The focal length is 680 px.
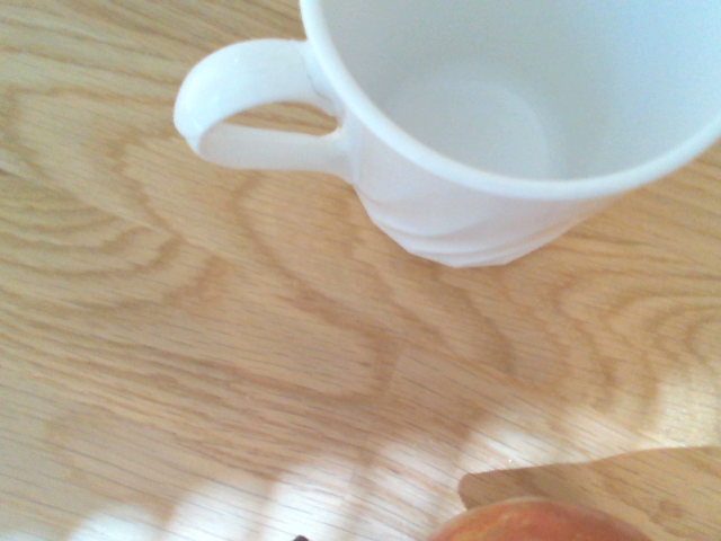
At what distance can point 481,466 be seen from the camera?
170 millimetres

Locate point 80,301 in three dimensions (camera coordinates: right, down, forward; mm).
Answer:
(-70, 9, 172)

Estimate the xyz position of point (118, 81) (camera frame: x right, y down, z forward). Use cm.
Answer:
(-6.4, -4.8, 18.2)

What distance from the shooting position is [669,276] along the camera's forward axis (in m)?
0.180

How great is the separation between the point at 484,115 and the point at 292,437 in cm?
9.6

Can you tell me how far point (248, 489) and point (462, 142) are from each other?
0.103m

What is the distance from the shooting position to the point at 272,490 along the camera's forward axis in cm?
16.7

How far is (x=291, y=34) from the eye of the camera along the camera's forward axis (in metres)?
0.185

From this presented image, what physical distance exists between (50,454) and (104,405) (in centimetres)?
1.7

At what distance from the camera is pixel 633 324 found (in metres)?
0.178

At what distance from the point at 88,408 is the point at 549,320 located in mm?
117

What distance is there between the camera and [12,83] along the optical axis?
0.181 metres

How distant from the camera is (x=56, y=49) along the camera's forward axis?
0.600 ft

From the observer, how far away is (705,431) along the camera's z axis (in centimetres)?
17.4

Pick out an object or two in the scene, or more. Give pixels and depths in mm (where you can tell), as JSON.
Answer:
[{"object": "white mug", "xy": [507, 113], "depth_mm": 180}, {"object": "orange-red curve", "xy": [530, 522]}]
